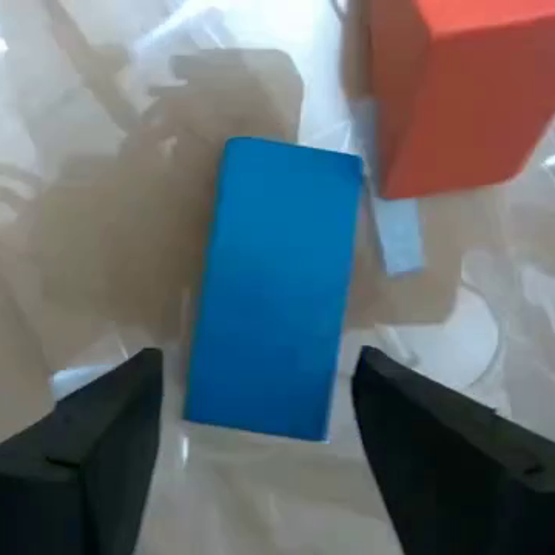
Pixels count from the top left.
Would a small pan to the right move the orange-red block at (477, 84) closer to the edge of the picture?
no
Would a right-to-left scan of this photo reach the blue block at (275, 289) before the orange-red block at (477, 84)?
no
